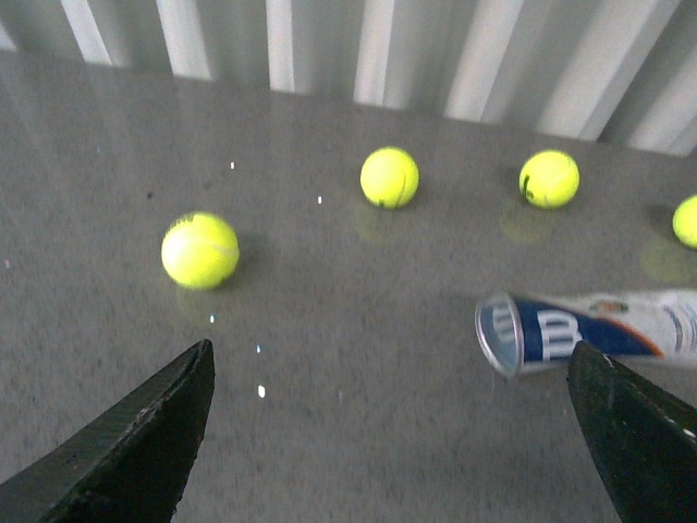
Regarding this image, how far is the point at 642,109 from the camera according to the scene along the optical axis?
0.649 meters

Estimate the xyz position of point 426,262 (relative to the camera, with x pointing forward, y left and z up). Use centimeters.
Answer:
(46.6, -8.4, 0.6)

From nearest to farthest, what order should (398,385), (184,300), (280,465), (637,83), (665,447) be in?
1. (665,447)
2. (280,465)
3. (398,385)
4. (184,300)
5. (637,83)

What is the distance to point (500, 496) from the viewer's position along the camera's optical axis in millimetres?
314

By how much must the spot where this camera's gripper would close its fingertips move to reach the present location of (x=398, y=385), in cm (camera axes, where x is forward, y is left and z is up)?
(26.2, -3.3, -7.7)

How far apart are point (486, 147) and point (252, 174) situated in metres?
0.348

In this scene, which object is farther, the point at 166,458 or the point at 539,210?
the point at 539,210

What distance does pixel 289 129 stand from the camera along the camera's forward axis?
24.31 inches

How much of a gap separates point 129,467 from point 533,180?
0.545m

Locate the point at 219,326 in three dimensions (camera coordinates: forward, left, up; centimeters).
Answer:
(38.2, 11.3, -5.1)

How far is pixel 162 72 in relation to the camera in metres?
0.692

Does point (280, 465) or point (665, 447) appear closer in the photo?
point (665, 447)

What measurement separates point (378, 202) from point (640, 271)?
1.020 ft

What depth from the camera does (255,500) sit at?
0.964 feet

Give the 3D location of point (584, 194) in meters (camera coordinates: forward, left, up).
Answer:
(0.588, -0.322, 0.100)

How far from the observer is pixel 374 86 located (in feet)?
2.164

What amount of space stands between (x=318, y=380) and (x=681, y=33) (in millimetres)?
647

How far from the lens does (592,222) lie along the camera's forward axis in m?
0.547

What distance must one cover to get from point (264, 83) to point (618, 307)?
590 millimetres

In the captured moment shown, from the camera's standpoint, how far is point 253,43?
64.2cm

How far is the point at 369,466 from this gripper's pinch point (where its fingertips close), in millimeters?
249

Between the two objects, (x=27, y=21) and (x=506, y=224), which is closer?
(x=506, y=224)

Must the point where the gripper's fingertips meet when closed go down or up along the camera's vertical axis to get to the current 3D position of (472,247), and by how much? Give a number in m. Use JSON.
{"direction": "up", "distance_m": 0.044}

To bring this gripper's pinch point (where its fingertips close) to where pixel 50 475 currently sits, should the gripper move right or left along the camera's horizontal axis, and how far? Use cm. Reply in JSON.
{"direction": "left", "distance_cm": 5.1}

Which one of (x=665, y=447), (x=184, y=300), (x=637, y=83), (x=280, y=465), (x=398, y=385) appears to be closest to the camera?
(x=665, y=447)

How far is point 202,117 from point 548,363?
539mm

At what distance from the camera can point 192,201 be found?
19.29 inches
